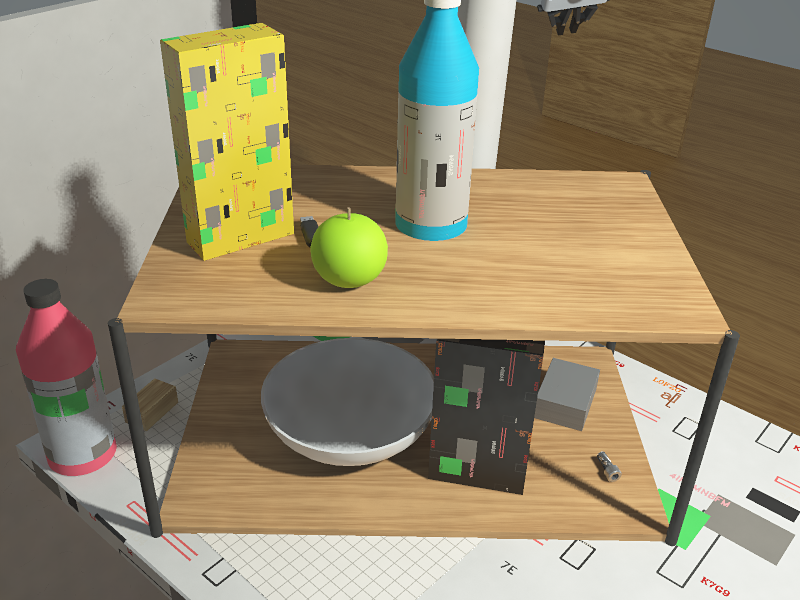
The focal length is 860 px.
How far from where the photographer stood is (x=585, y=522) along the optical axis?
2.711 feet

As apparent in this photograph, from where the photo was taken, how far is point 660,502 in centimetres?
85.0

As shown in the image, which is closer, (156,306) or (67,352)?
(156,306)

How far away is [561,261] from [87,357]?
1.480ft

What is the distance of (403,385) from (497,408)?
0.177 metres

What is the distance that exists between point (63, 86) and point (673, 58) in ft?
9.741

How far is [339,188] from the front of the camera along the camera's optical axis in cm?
87.8

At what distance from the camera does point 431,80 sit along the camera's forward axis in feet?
2.329

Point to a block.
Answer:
(154, 402)

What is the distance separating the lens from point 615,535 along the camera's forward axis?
817 mm

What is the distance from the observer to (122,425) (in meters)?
0.935

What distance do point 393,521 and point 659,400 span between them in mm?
362

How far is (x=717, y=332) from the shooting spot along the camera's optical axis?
686mm

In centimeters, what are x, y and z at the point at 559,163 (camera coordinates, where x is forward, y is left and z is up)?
(366.1, -67.7, 57.9)

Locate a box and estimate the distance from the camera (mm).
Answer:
[484, 411], 804 mm

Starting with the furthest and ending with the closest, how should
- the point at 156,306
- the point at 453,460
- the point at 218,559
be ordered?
the point at 453,460 → the point at 218,559 → the point at 156,306

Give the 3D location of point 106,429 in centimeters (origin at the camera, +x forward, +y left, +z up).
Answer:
(87.3, 29.7, -13.1)

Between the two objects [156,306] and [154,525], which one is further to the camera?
[154,525]

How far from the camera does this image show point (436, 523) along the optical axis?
82.1 centimetres
